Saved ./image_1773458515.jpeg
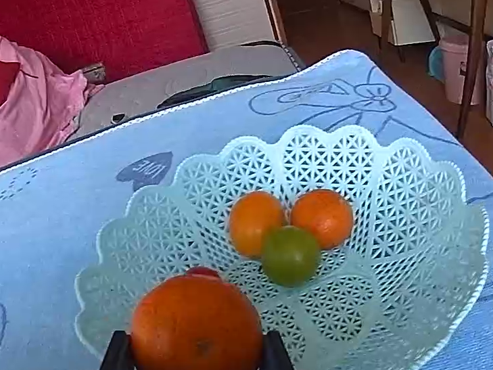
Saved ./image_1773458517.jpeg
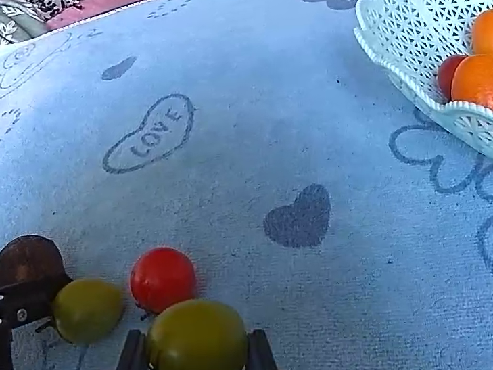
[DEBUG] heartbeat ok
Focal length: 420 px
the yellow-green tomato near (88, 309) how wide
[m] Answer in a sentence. The yellow-green tomato near (88, 309) is approximately 0.03 meters in width.
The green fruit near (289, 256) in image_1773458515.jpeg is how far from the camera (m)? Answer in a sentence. The distance between the lens and the green fruit near (289, 256) in image_1773458515.jpeg is 0.22 meters.
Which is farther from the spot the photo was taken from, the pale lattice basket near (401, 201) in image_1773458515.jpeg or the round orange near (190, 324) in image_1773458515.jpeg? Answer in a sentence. Of the pale lattice basket near (401, 201) in image_1773458515.jpeg and the round orange near (190, 324) in image_1773458515.jpeg, the more distant from the viewpoint is the pale lattice basket.
